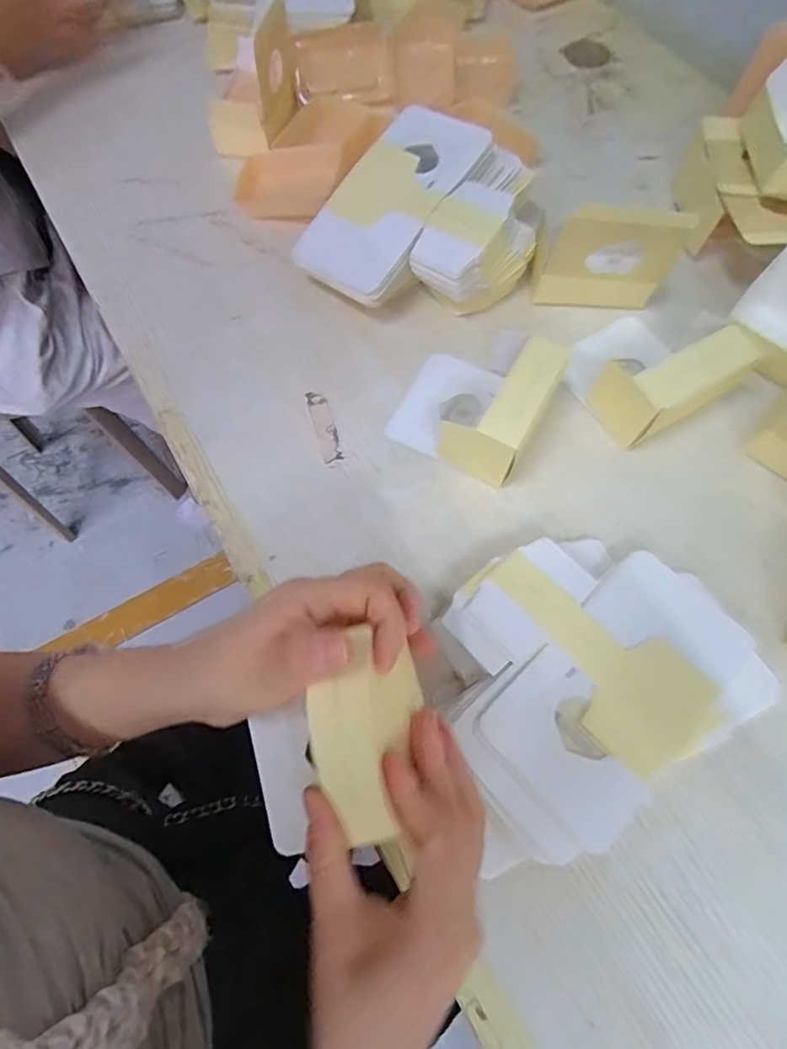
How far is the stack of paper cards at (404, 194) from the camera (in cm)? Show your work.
Endpoints: (443, 113), (335, 290)
Physical span ≈ 18.2 cm
Apparent span = sqrt((443 - 335)^2 + (290 - 113)^2) = 207 px
Focal length ≈ 560 px
Depth = focal length * physical span / apparent span = 560 * 18.2 / 207 = 49.2 cm
